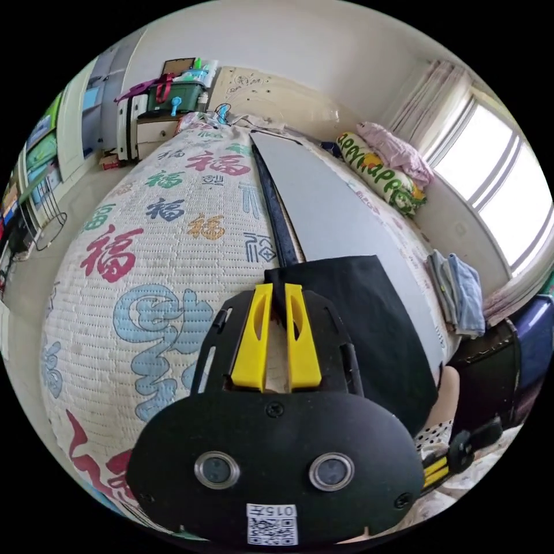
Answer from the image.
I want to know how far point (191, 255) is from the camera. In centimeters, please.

21.9 cm.

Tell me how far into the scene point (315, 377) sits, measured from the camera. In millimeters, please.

61 mm.

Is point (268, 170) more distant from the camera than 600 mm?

no

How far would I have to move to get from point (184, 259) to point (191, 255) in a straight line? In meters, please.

Around 0.011 m.

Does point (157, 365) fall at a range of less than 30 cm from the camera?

yes

